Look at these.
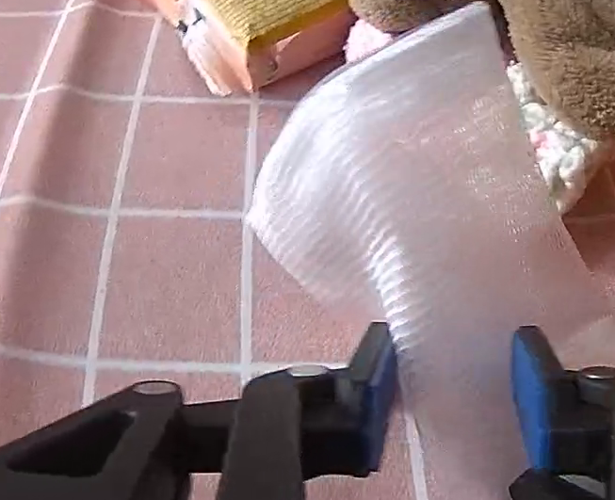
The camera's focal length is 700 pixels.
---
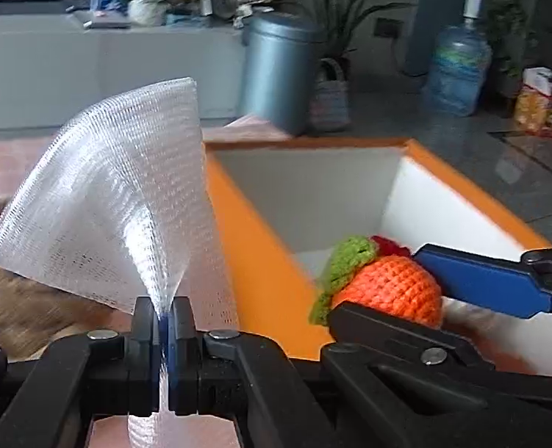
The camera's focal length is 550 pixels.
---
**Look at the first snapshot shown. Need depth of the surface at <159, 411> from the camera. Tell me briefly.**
It's roughly 9.5 cm from the lens.

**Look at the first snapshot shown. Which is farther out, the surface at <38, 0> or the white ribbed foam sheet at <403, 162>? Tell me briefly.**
The surface at <38, 0> is further away.

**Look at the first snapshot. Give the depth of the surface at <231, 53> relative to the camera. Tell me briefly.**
21.3 cm.

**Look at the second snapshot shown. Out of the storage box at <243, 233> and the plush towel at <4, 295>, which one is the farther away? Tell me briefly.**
the storage box

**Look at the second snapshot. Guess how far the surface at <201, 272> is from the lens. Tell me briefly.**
Depth: 14.4 cm.

